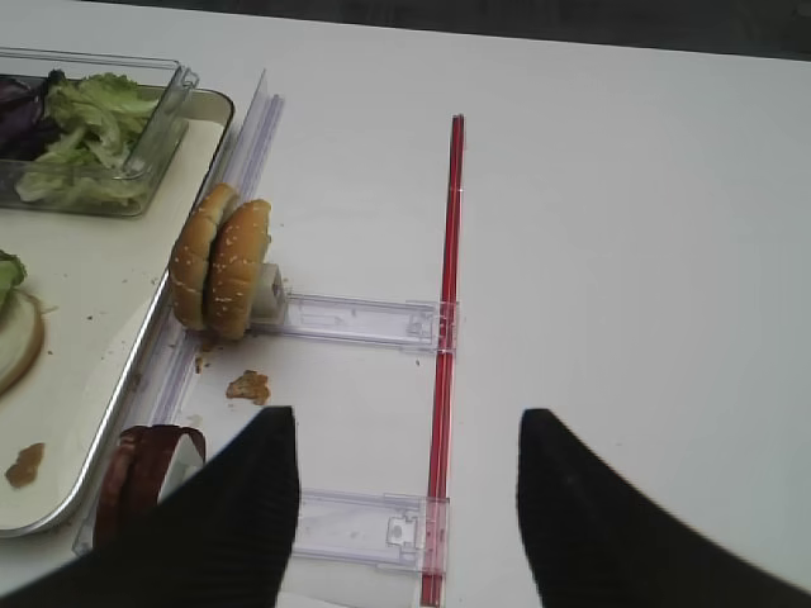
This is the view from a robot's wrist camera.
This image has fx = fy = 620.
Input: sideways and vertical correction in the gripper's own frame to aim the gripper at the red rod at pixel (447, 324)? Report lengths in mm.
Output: Right: 28 mm; down: 111 mm.
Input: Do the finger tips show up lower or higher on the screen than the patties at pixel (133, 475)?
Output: Higher.
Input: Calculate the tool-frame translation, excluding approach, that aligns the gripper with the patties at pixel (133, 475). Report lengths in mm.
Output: Left: 127 mm; down: 121 mm.
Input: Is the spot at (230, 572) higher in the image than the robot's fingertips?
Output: No.
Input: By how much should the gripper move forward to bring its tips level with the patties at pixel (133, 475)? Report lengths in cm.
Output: About 13.3 cm.
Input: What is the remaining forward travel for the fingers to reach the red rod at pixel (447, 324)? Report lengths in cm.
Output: About 27.3 cm.
